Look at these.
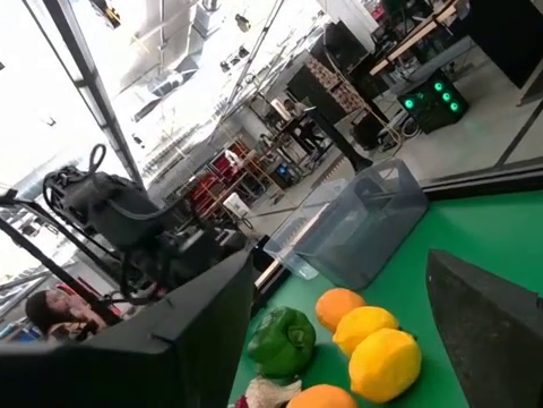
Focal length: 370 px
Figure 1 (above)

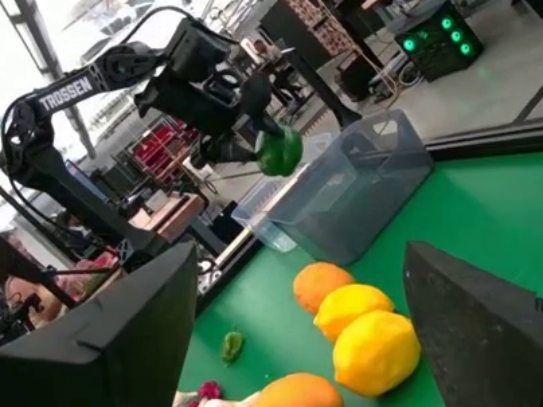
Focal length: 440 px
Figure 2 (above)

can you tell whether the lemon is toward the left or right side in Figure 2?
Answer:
Right
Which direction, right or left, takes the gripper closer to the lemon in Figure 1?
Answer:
Right
